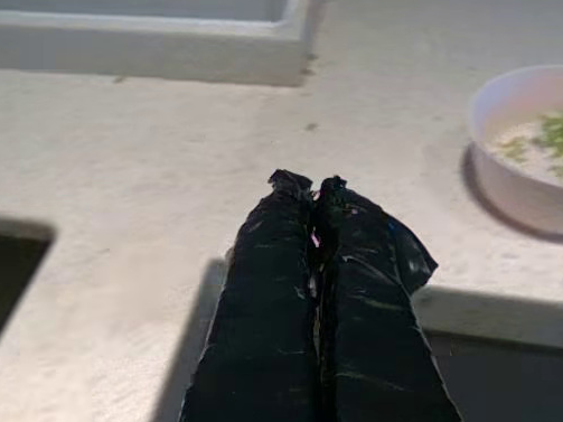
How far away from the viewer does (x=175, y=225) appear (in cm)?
44.8

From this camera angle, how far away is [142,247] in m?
0.43

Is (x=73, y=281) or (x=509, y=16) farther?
(x=509, y=16)

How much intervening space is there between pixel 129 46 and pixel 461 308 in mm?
313

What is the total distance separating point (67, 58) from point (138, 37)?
0.213ft

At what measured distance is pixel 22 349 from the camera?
38.2 cm

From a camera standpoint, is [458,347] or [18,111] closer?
[458,347]

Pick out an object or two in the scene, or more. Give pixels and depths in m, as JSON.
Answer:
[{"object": "small pale bowl", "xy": [543, 203], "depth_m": 0.410}]

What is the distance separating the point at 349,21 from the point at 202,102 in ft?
0.51

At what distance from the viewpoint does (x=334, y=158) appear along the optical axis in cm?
48.9

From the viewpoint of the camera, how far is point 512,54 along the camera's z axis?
569 millimetres

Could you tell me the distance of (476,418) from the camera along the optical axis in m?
0.51

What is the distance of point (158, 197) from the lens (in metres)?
0.47

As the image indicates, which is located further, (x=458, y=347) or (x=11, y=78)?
(x=11, y=78)

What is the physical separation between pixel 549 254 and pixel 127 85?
32.7 centimetres

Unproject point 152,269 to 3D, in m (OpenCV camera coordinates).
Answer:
(-0.075, 0.034, 0.422)

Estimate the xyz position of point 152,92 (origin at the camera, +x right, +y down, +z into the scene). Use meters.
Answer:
(-0.097, -0.089, 0.552)

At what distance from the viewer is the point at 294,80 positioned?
1.791 feet
